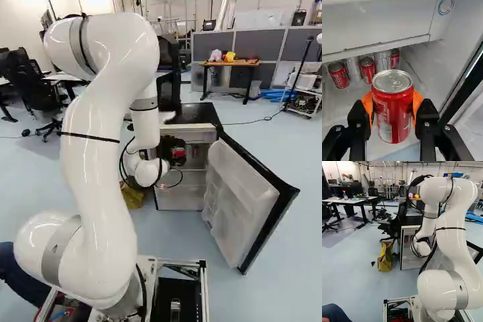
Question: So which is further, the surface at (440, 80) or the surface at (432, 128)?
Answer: the surface at (440, 80)

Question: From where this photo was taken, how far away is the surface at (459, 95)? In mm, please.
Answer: 360 millimetres

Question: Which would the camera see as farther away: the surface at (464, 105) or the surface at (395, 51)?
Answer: the surface at (395, 51)

